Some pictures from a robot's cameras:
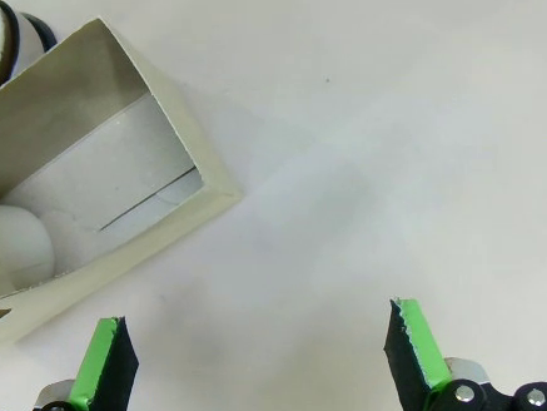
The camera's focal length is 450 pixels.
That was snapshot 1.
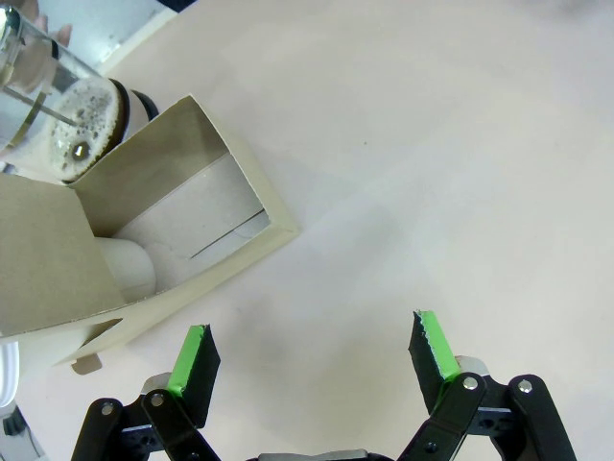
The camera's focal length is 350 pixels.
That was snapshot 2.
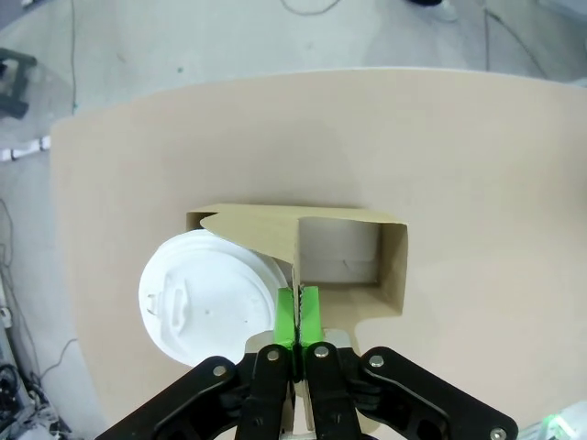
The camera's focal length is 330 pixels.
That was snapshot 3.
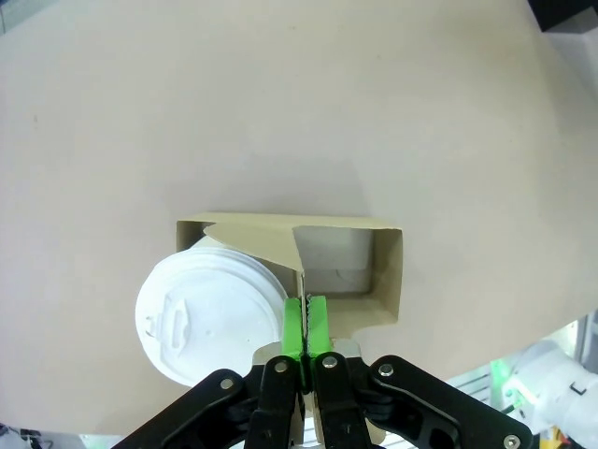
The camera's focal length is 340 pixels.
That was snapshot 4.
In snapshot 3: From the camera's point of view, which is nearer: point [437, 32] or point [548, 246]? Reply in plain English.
Looks like point [548, 246].
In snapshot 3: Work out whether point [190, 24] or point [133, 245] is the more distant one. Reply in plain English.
It's point [190, 24].
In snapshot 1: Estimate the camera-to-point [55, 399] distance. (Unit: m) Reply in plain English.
I'd estimate 0.096 m.
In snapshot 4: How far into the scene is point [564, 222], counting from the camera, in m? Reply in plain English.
Approximately 0.378 m.
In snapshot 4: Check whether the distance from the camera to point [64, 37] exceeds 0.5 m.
no
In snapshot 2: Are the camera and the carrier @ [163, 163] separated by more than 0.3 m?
no
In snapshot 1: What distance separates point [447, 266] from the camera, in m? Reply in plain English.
Depth: 0.234 m.
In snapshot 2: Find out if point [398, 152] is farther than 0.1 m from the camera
yes
